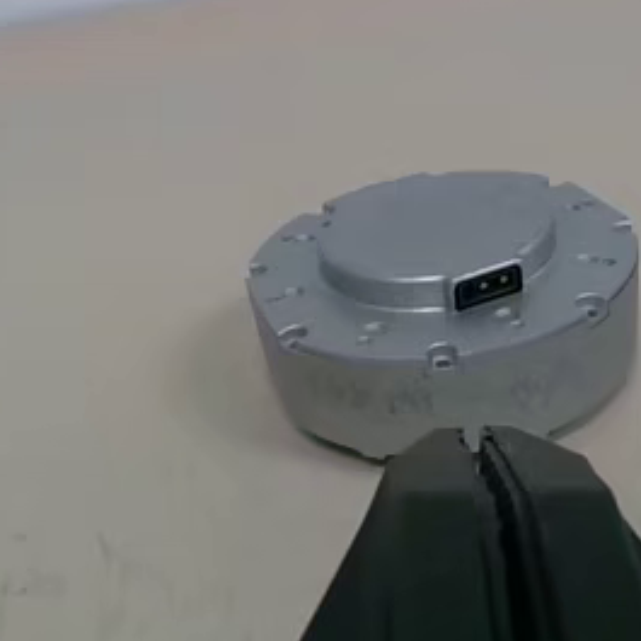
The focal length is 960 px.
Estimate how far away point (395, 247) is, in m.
0.205
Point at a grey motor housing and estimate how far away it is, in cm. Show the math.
Location: (439, 301)
Endpoints: (259, 334), (635, 284)
Size in the image = √((635 − 259)² + (334 − 284)²) = 379 px
Physical size ≈ 8.0 cm
Distance from the camera = focal length × physical size ÷ size in the image = 960 × 8.0 ÷ 379 = 20.3 cm
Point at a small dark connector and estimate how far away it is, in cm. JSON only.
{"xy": [504, 279], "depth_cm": 19.5}
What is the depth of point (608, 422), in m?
0.201
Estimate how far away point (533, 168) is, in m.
0.309
